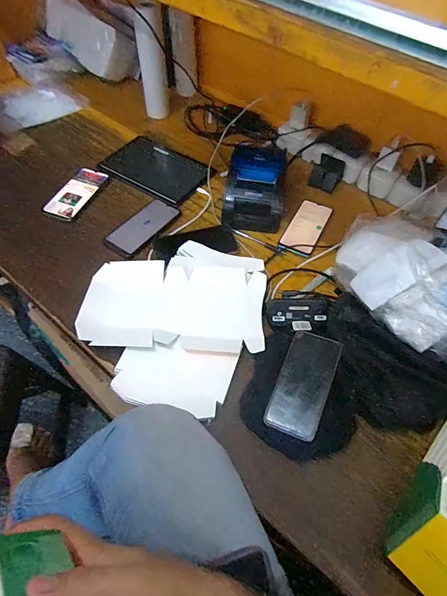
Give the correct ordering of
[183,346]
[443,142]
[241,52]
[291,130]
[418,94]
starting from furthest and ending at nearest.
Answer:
1. [241,52]
2. [291,130]
3. [443,142]
4. [183,346]
5. [418,94]

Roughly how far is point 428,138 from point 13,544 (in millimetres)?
908

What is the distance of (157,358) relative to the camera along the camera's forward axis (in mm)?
577

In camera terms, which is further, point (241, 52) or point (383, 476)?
point (241, 52)

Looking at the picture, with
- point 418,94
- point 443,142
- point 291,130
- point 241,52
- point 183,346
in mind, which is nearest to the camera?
point 418,94

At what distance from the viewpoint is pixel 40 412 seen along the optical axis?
3.648 ft

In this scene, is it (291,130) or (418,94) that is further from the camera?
(291,130)

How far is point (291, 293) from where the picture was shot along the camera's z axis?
625 millimetres

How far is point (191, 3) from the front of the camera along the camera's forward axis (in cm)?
50.5

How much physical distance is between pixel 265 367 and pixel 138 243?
369 mm

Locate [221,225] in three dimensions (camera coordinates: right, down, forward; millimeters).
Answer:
(-4, -153, 764)

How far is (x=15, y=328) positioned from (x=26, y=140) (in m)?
0.86

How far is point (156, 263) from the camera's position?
26.75 inches

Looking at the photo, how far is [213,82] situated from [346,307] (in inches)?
33.40

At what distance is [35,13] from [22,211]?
56.2 cm

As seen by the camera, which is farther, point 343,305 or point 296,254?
point 296,254

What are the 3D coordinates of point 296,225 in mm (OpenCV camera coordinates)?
(158, -157, 775)

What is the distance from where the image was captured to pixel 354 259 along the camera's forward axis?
61.0cm

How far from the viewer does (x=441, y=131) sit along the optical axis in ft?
2.36

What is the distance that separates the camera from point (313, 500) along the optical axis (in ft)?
1.64

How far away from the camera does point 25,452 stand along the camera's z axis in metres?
0.81

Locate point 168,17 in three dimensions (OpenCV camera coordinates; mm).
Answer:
(-140, -719, 932)

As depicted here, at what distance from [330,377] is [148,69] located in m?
0.86
